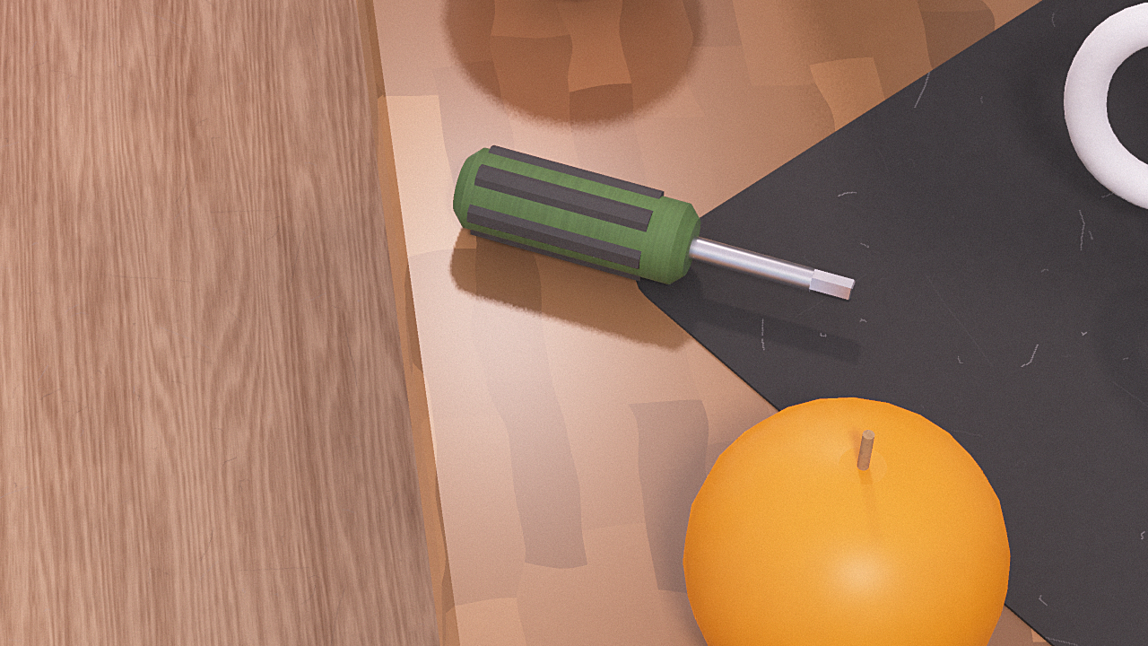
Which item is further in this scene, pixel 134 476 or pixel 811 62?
pixel 134 476

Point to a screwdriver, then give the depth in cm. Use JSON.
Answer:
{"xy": [606, 223], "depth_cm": 75.0}

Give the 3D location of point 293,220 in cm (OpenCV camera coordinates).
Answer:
(-14.8, -5.4, 166.3)

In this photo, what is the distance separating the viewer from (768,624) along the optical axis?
64.5 cm

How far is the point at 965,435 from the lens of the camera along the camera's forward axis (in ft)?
2.415

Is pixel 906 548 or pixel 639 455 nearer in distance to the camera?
pixel 906 548

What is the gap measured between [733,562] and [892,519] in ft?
0.112

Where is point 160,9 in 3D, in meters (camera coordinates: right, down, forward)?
(-0.231, -0.175, 1.764)

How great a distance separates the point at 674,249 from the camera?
0.748 metres

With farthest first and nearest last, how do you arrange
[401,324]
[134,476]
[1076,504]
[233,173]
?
[233,173]
[134,476]
[401,324]
[1076,504]

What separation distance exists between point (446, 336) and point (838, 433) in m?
0.129

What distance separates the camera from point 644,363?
2.451 ft

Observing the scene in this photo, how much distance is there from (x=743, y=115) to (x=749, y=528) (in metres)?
0.183

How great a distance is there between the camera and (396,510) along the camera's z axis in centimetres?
154.0

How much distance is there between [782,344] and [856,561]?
12.2 centimetres

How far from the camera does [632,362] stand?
0.747 metres

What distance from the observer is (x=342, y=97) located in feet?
5.658

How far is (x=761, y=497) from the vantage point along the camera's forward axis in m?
0.648
